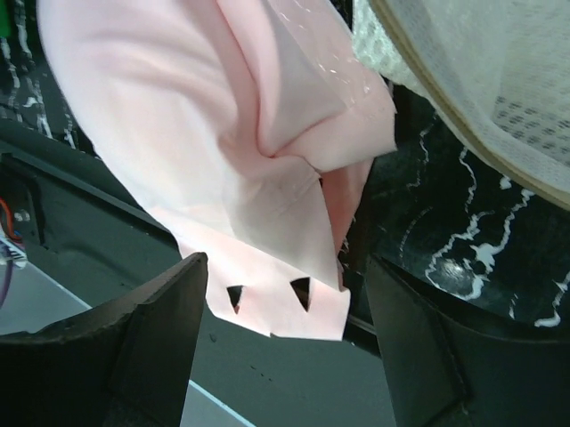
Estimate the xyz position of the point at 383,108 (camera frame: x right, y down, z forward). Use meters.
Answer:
(0.036, -0.041, 0.132)

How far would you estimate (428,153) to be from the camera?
0.473 feet

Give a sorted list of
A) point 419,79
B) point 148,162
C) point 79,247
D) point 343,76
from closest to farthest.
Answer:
point 419,79 < point 343,76 < point 148,162 < point 79,247

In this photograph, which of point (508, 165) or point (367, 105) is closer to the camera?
point (508, 165)

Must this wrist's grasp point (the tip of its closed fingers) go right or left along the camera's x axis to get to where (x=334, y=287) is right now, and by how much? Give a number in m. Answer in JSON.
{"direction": "right", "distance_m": 0.025}

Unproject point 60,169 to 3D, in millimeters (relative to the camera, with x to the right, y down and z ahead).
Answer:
(-204, -43, 309)

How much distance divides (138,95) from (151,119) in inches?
0.41

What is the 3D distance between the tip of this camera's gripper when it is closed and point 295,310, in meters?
0.061

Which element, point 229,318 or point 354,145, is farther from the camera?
point 229,318

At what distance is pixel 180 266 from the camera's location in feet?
0.417

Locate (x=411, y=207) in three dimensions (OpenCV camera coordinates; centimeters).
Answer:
(5.5, -0.4, 15.5)

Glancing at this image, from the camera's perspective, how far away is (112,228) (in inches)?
11.26

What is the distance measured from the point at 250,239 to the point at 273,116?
0.171ft

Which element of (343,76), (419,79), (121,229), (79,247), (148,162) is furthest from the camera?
(79,247)

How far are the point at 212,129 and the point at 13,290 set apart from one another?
48.7 cm

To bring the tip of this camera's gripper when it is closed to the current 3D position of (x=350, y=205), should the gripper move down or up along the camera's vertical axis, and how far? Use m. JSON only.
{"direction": "up", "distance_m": 0.025}

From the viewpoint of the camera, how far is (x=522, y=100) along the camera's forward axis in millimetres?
122

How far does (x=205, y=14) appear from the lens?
12.9 cm

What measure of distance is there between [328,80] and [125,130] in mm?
89

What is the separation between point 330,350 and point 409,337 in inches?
4.67

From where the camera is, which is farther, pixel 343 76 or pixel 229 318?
pixel 229 318

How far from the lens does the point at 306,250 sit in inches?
6.33

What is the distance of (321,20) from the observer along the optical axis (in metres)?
0.127

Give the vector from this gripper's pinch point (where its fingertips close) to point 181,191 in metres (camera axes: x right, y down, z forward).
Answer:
(-0.046, -0.031, 0.005)

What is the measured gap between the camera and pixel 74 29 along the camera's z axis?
141mm

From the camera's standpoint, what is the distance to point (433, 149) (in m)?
0.143
